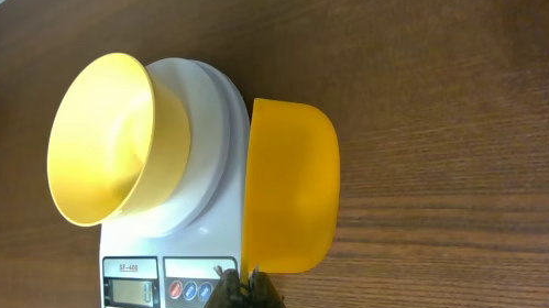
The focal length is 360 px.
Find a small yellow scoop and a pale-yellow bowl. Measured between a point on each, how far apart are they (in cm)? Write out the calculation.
Small yellow scoop: at (293, 174), depth ≈ 9.8 cm
Pale-yellow bowl: at (119, 134), depth ≈ 29.5 cm
Offset in the image plane ≈ 12.2 cm
Depth offset = 29.5 - 9.8 = 19.7 cm
Distance = sqrt(offset in the image plane^2 + depth offset^2) = sqrt(12.2^2 + 19.7^2) = 23.2 cm
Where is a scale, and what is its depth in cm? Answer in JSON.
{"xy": [161, 255], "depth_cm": 27.3}
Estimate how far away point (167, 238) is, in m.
0.271
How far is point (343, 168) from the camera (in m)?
0.233
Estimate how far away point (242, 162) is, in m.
0.251
